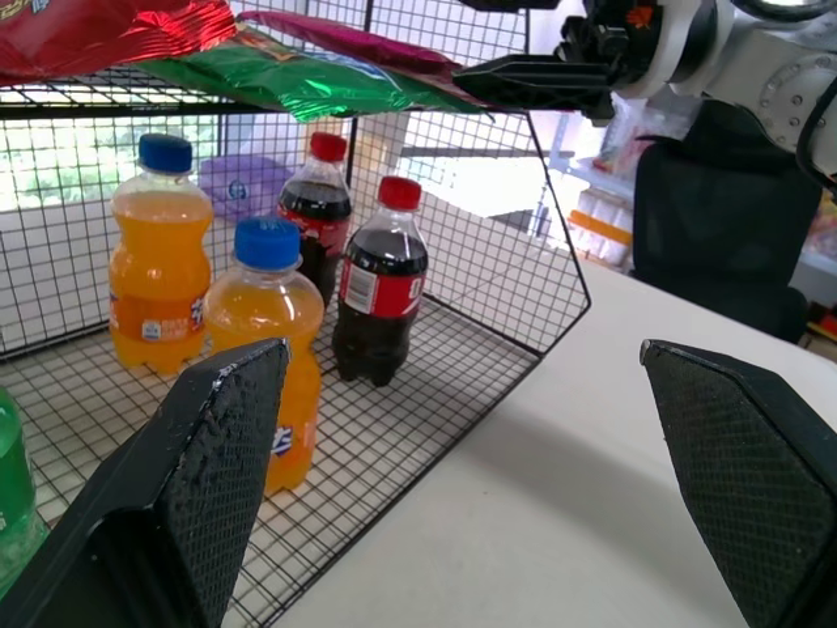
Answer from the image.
From the viewpoint of this photo, the cola bottle at pixel (385, 261) is 34 centimetres away.
Side to side, the width of the cola bottle at pixel (385, 261) is about 5 centimetres.
The span of the cola bottle at pixel (385, 261) along its longest direction is 14 centimetres.
